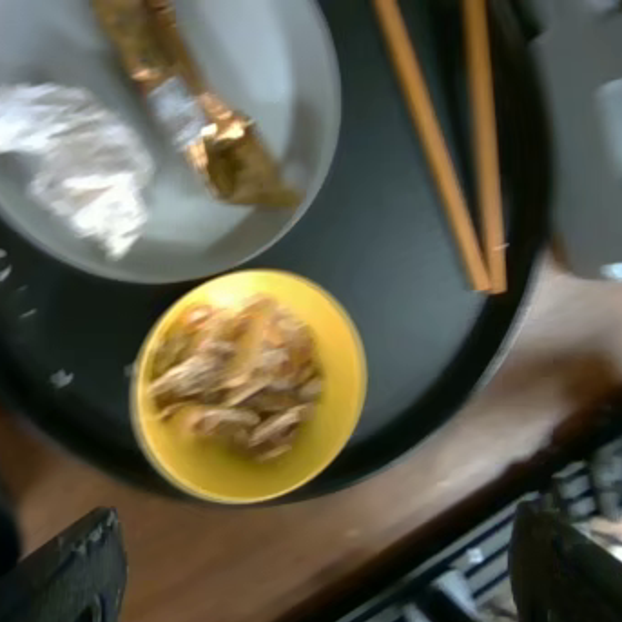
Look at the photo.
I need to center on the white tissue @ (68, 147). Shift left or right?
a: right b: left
b: left
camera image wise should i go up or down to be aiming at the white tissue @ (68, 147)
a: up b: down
a: up
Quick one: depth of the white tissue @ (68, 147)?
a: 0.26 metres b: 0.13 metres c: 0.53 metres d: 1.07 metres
a: 0.26 metres
